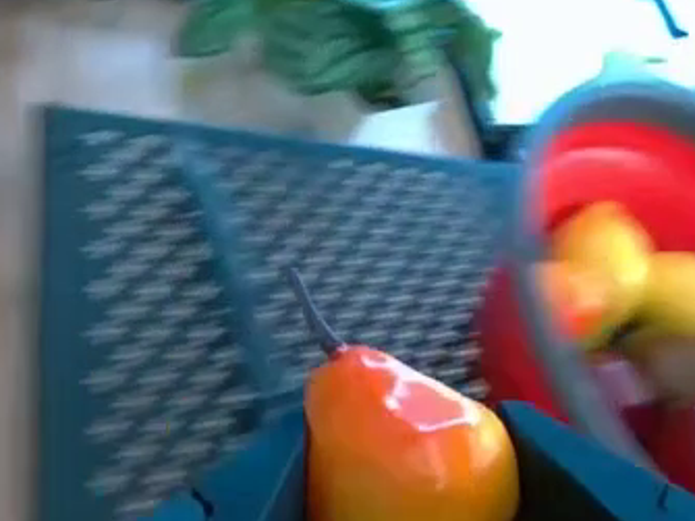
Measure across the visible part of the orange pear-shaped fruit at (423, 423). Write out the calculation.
True size: about 2.5 cm
Edges: (309, 431), (496, 418)
Size in the image = sqrt((496 - 309)^2 + (431 - 418)^2) = 187 px
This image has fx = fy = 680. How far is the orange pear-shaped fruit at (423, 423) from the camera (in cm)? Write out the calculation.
Depth = focal length * true size / size in the image = 680 * 2.5 / 187 = 9.1 cm
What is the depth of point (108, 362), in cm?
21.0
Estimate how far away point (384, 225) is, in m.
0.278
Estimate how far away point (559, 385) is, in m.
0.176
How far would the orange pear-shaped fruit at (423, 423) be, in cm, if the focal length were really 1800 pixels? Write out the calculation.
Depth = focal length * true size / size in the image = 1800 * 2.5 / 187 = 24.1 cm
